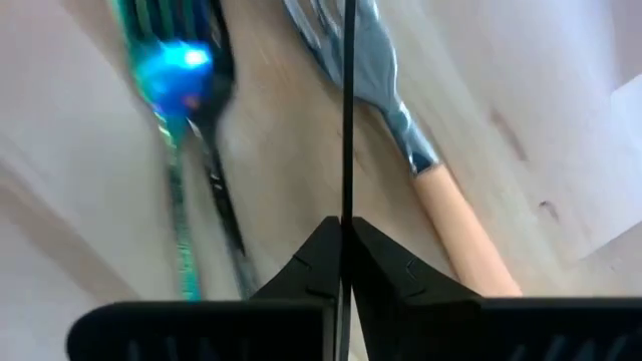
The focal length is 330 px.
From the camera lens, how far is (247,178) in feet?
0.36

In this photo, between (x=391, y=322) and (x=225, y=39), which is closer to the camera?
(x=391, y=322)

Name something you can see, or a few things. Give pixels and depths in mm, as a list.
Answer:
- orange-handled fork (402, 140): 113 mm
- iridescent blue-teal fork (175, 78): 97 mm

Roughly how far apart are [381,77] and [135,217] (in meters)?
0.09

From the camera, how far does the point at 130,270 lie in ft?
0.37

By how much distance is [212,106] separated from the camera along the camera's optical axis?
103mm

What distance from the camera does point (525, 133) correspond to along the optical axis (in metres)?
0.12

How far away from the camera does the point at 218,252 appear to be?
0.378 feet

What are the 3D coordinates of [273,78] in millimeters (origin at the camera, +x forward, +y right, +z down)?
(105, -15, -32)

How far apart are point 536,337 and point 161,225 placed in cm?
10.8

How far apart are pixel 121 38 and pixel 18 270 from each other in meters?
0.09

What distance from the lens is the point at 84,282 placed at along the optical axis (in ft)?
0.37

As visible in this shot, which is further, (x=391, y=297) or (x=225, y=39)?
(x=225, y=39)

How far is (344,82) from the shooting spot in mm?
106

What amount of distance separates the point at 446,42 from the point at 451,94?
17mm

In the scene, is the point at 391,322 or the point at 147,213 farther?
the point at 147,213

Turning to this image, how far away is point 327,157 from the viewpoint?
112 mm

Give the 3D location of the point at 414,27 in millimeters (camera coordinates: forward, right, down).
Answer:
(106, 31, -50)
